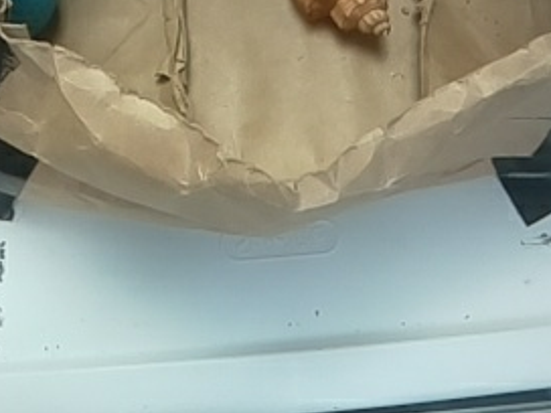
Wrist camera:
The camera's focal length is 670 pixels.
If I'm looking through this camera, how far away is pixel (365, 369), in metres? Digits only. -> 0.281
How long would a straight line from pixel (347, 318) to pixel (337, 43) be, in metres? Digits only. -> 0.120
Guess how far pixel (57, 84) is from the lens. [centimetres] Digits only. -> 15.8
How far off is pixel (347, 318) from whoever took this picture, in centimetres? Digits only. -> 28.6
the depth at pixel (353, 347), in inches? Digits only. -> 11.2
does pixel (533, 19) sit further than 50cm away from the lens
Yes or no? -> No
